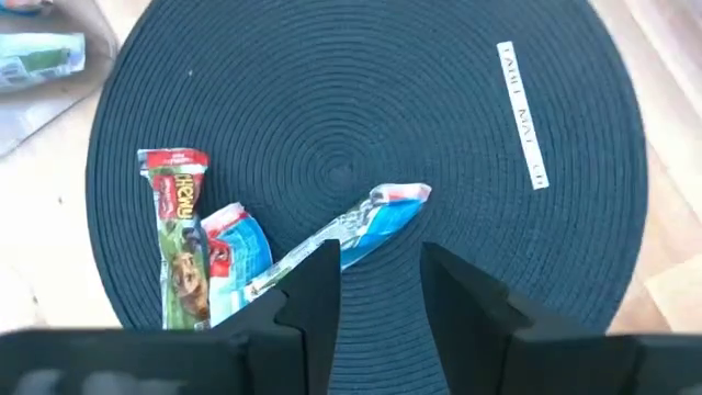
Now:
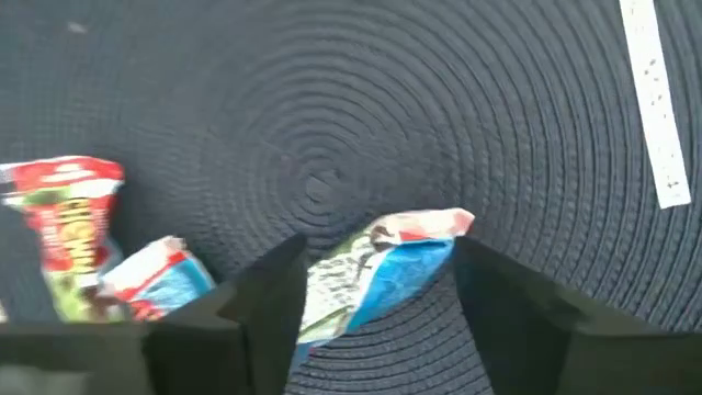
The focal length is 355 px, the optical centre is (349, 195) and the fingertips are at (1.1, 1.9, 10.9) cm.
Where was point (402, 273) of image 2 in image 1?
[390, 218]
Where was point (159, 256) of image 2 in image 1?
[232, 213]
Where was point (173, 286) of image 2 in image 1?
[240, 233]
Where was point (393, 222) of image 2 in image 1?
[384, 188]
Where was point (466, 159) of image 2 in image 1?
[427, 160]
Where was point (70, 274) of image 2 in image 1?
[176, 220]
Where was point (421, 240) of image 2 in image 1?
[400, 199]
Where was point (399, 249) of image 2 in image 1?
[387, 205]
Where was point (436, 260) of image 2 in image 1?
[410, 211]
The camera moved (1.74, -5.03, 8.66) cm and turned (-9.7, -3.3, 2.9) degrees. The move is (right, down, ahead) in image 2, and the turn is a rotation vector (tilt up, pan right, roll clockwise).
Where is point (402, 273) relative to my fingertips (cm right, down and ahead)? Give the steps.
Match in image 1: (390, 218)
Lens distortion: small
Corrected for the turn = (390, 218) rotated by (9.7, 3.3, -2.9) degrees = (411, 155)
Disparity in y = 155 − 273 = -118 px
Pixels from centre = 155 − 195 = -40 px
Depth = (focal length × move down − pixels from centre × move ahead) / disparity = (355 × (-5.03) − (-40) × 8.66) / (-118) = (-1785.65 − (-346.4)) / (-118) = -1439.25 / (-118) = 12.2 cm
Right of the camera = (x − centre x) × depth / focal length = (402 − 349) × 12.2 / 355 = 1.8 cm
Down from the camera = (y − centre y) × depth / focal length = (273 − 195) × 12.2 / 355 = 2.7 cm
Offset = (right, down, depth) − fingertips = (1.8, 2.7, 12.2) − (1.1, 1.9, 10.9) = (0.7, 0.8, 1.3) cm
Between the fingers? maybe
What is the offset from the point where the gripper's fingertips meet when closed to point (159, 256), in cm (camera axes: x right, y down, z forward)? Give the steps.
Match in image 1: (232, 213)
Lens distortion: small
Corrected for the turn = (232, 213) rotated by (9.7, 3.3, -2.9) degrees = (253, 158)
Disparity in y = 158 − 256 = -98 px
Pixels from centre = 158 − 195 = -37 px
Depth = (focal length × move down − pixels from centre × move ahead) / disparity = (355 × (-5.03) − (-37) × 8.66) / (-98) = (-1785.65 − (-320.42)) / (-98) = -1465.23 / (-98) = 15.0 cm
Right of the camera = (x − centre x) × depth / focal length = (159 − 349) × 15.0 / 355 = -8.0 cm
Down from the camera = (y − centre y) × depth / focal length = (256 − 195) × 15.0 / 355 = 2.6 cm
Offset = (right, down, depth) − fingertips = (-8.0, 2.6, 15.0) − (1.1, 1.9, 10.9) = (-9.1, 0.7, 4.1) cm
Between the fingers? no
